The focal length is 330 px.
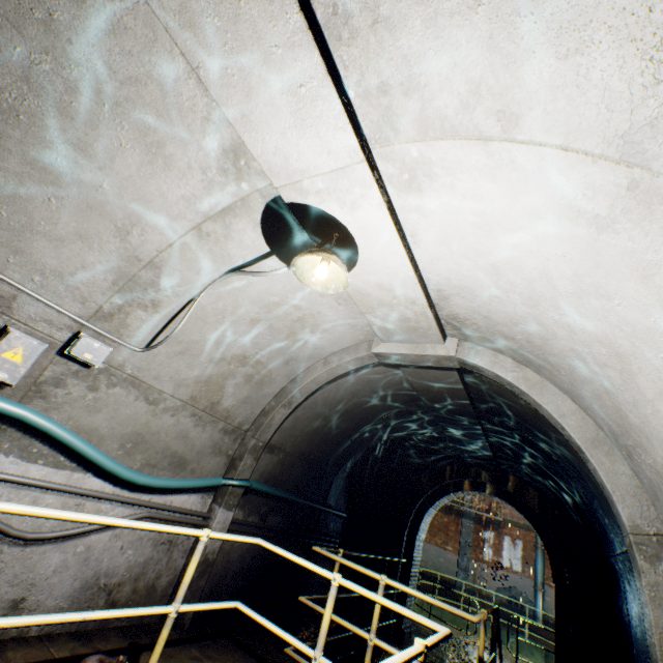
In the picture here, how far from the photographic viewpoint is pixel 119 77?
7.16 feet

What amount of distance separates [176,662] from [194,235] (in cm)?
408

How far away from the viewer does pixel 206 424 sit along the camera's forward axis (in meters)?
4.22

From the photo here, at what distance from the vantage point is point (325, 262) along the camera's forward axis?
8.72 ft

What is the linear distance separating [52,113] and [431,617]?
69.7 ft

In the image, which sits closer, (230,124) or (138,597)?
(230,124)

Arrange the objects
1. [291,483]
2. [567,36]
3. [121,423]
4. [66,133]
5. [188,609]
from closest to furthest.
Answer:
1. [567,36]
2. [66,133]
3. [188,609]
4. [121,423]
5. [291,483]

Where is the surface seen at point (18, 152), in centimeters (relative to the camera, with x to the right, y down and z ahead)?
(-219, -125, 231)

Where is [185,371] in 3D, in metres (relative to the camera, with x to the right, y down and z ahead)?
(-1.69, 0.46, 3.84)

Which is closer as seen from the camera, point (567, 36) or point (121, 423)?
point (567, 36)

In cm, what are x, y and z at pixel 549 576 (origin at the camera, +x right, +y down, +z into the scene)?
(1193, 1341, 1814)

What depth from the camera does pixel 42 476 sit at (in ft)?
9.57

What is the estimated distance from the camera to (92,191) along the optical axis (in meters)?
2.61

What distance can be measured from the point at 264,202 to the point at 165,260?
1.12 m

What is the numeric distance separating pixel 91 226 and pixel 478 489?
10.3m

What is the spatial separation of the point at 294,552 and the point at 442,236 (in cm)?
588

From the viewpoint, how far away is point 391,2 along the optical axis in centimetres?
151

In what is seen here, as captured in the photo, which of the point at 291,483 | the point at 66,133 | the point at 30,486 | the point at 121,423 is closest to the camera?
the point at 66,133

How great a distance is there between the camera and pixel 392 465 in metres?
9.53

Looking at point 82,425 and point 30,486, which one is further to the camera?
point 82,425

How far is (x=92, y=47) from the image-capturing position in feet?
6.76

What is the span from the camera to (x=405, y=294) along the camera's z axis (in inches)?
133

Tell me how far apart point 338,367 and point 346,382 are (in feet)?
2.67
